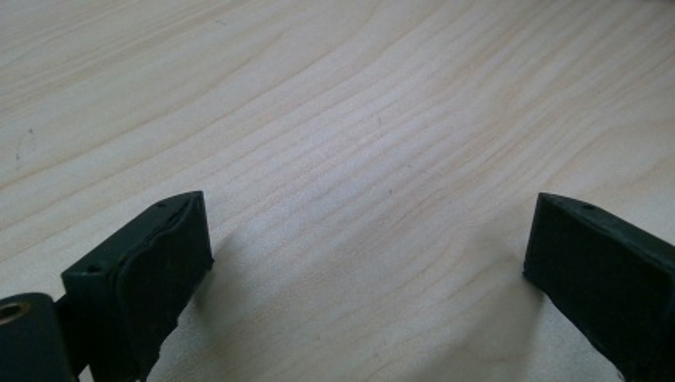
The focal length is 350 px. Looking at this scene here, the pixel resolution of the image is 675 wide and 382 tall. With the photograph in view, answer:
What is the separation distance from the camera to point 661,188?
108 millimetres

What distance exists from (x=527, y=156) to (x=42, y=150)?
0.535ft

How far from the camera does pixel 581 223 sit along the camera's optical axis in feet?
0.23

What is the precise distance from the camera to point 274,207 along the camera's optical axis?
10.6 centimetres

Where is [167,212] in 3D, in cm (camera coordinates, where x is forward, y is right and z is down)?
(7.5, -3.7, 0.5)

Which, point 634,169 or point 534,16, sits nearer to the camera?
point 634,169

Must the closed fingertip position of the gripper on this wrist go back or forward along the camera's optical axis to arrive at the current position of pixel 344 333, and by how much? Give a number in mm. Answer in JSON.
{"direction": "back", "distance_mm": 24}

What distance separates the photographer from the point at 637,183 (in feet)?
0.36

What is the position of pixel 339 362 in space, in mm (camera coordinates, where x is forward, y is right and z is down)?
(87, 1, 43)

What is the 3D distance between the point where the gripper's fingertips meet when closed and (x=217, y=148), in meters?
0.05

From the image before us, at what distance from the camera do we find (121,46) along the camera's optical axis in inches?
5.43

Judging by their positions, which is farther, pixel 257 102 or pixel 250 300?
pixel 257 102

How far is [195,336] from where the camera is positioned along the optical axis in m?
0.09

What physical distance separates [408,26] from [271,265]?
0.11 meters

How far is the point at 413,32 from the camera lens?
141 millimetres

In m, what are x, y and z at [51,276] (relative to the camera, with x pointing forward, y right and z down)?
(0.097, -0.081, 0.024)

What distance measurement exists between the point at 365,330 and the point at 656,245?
0.06 m

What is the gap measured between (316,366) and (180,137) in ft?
0.28

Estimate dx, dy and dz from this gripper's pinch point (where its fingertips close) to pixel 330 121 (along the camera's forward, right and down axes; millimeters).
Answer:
(7, -12, -32)

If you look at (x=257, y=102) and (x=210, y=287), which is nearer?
(x=210, y=287)

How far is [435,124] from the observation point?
12.0cm

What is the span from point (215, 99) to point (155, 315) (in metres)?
0.08

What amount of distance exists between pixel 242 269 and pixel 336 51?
9.0cm

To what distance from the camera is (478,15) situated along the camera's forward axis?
145 mm

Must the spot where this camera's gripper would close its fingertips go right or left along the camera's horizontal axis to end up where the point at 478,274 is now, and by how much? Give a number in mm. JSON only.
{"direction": "right", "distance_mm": 30}

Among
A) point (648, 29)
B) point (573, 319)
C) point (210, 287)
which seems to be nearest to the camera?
point (573, 319)

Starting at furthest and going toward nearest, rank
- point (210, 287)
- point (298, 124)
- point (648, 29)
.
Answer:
point (648, 29)
point (298, 124)
point (210, 287)
